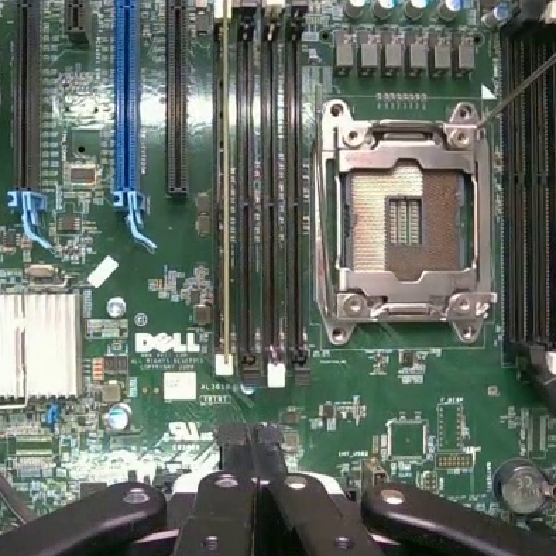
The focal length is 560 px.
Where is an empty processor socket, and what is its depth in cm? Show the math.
Position in the image: (404, 215)
Endpoints: (402, 120), (406, 322)
Span in pixels = √((406 - 402)² + (322 - 120)²) = 202 px
Actual span ≈ 8.5 cm
Distance = focal length × actual span / span in pixels = 560 × 8.5 / 202 = 23.6 cm
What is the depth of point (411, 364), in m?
0.24
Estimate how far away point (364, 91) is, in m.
0.24
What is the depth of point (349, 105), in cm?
23.7
